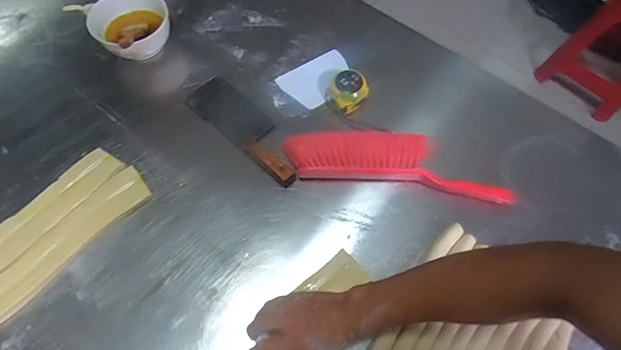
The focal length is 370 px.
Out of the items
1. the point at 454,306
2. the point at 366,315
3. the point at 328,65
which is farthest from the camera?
the point at 328,65

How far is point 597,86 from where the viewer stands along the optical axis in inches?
62.78

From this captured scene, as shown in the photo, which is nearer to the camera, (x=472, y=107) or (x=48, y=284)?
(x=48, y=284)

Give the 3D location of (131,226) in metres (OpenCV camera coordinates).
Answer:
(-0.304, 0.088, 0.629)

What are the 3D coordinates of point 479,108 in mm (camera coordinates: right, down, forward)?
(371, -146, 812)

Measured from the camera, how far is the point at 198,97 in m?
0.746

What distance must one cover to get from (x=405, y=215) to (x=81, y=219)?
549 mm

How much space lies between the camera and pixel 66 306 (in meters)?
0.567

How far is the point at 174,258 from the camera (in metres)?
0.609

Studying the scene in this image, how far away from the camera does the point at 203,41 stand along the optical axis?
0.816 metres

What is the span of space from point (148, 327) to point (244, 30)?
616 millimetres

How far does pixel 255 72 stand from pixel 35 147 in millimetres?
437

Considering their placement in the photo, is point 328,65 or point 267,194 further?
point 328,65

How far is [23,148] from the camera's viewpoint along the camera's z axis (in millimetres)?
688

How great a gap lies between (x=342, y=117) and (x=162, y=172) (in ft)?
1.139

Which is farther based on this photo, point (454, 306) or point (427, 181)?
point (427, 181)

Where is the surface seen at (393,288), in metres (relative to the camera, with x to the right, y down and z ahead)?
(0.103, 0.141, 0.462)

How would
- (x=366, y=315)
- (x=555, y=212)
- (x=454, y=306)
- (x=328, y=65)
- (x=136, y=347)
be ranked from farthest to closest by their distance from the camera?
1. (x=328, y=65)
2. (x=555, y=212)
3. (x=136, y=347)
4. (x=366, y=315)
5. (x=454, y=306)

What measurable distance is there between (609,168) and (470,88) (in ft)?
0.970

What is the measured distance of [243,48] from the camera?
0.806 meters

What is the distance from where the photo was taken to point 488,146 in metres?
0.825

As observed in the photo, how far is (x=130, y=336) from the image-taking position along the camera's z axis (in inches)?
21.66

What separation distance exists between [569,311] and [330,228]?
1.176ft
